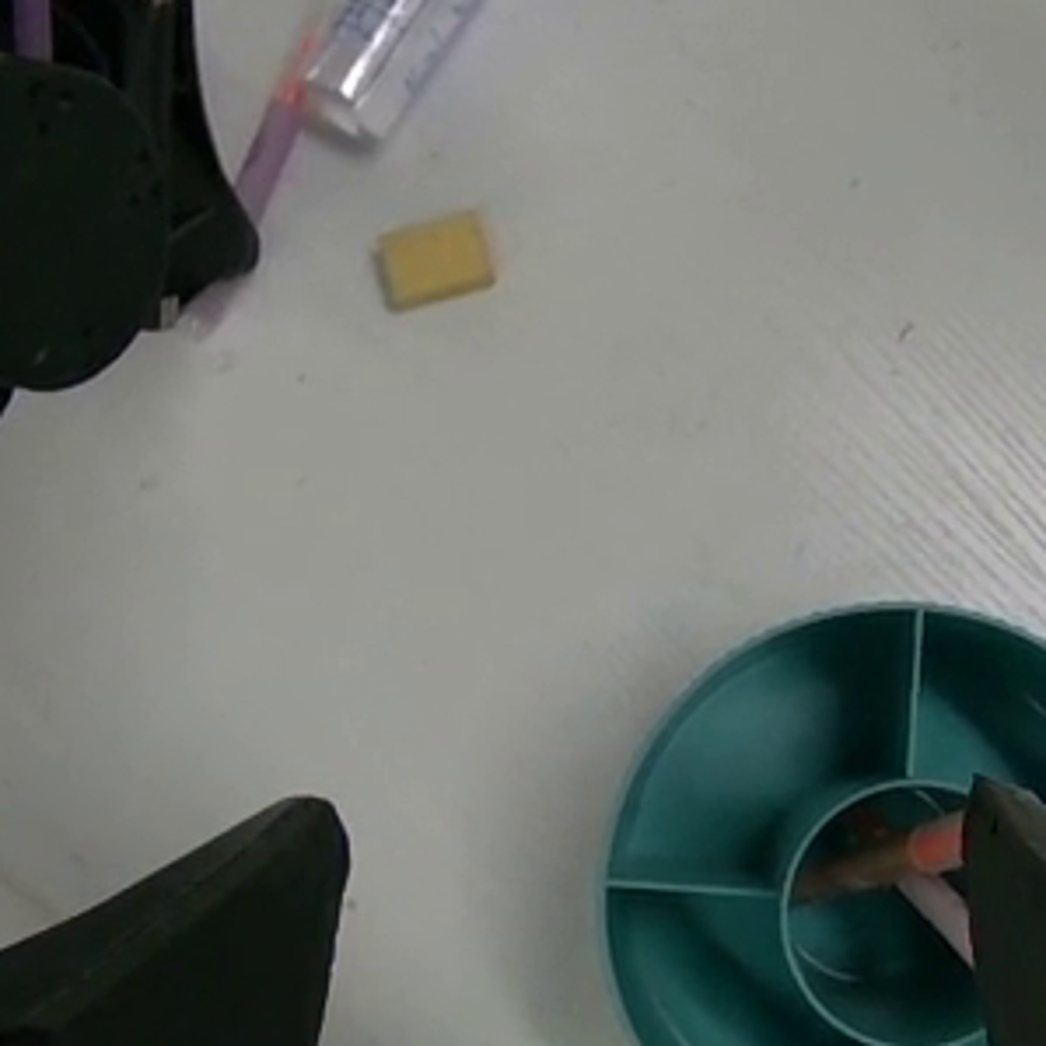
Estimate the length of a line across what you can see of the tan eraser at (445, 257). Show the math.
Actual size: about 3.4 cm
Endpoints: (383, 275), (487, 246)
Size in pixels = sqrt((487 - 383)^2 + (275 - 246)^2) = 108 px
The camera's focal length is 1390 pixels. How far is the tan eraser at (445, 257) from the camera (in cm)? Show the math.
Depth = focal length * actual size / size in pixels = 1390 * 3.4 / 108 = 43.8 cm
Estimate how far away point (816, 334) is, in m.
0.445
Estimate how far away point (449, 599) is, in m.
0.439
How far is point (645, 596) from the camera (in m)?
0.439
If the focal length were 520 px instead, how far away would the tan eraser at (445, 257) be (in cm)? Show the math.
Depth = focal length * actual size / size in pixels = 520 * 3.4 / 108 = 16.4 cm
